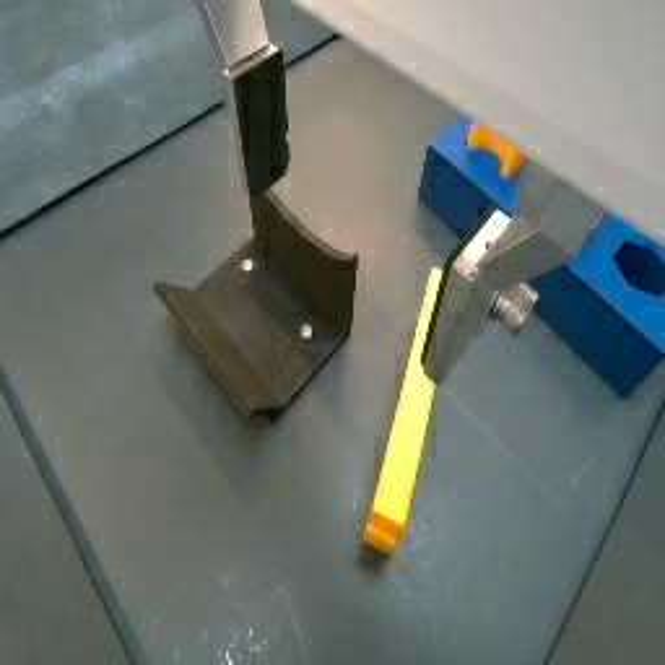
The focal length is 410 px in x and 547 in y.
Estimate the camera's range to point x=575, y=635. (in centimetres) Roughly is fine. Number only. 24
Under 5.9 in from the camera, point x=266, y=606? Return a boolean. false
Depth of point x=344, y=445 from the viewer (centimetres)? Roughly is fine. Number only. 30
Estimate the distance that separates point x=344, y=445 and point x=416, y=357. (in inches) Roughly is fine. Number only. 3
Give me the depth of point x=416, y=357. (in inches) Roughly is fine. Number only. 11
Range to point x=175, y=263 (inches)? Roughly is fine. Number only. 15
